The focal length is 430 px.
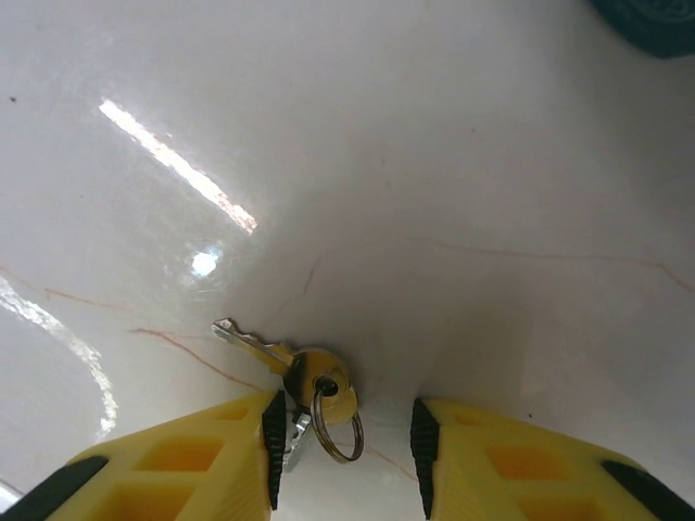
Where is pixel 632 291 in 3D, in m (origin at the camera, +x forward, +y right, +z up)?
(0.078, 0.053, -0.006)

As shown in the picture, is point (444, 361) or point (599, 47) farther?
point (444, 361)

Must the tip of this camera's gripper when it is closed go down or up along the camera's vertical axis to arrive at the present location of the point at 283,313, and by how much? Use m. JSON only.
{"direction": "up", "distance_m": 0.023}

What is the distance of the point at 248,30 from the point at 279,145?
19mm

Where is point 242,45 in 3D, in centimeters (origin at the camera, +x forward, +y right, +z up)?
(6.9, -1.7, 3.5)

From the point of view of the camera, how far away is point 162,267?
0.084 m

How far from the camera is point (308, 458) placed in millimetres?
99

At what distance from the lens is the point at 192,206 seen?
0.080 meters

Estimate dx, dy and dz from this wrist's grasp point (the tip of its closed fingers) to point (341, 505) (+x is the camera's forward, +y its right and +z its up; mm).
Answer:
(9, -2, -26)

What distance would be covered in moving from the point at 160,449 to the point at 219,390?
26mm

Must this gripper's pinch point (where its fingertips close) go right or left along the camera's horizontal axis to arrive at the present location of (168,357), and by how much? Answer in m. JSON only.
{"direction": "left", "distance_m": 0.039}

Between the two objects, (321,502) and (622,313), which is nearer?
(622,313)

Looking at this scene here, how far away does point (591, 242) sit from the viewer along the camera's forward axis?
2.99 inches

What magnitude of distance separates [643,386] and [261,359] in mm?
78

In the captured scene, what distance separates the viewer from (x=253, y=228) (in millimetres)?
80

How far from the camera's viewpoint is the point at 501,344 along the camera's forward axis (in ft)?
0.276

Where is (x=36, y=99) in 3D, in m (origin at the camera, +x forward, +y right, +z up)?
(0.075, -0.055, 0.029)

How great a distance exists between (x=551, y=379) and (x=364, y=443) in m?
0.042

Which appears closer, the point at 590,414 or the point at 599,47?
the point at 599,47

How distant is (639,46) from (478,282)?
45 millimetres

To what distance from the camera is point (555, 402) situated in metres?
0.088

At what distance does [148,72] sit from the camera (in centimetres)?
7.2

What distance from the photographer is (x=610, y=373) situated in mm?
85

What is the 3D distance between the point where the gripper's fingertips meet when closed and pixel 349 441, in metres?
0.008
